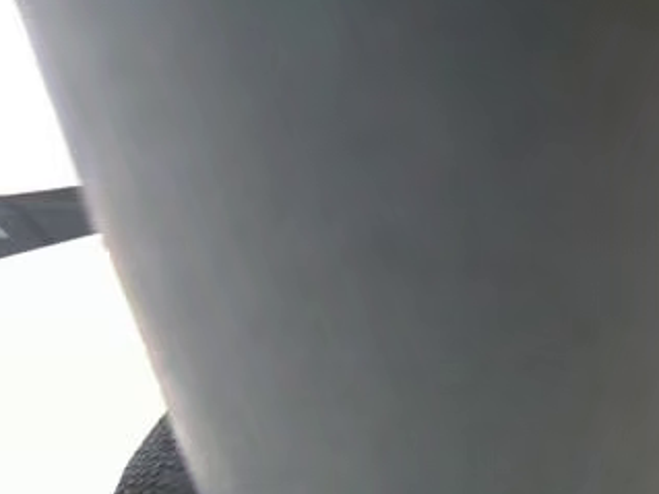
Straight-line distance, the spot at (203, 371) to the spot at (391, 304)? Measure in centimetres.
1.9 centimetres
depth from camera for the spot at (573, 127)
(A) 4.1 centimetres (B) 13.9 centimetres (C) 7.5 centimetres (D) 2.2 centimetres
(A)
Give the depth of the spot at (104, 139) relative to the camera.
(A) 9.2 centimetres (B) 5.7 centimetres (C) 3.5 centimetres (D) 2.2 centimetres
(B)
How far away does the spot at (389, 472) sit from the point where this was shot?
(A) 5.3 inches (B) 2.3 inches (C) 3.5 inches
(B)
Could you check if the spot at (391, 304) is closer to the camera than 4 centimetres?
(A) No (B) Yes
(A)
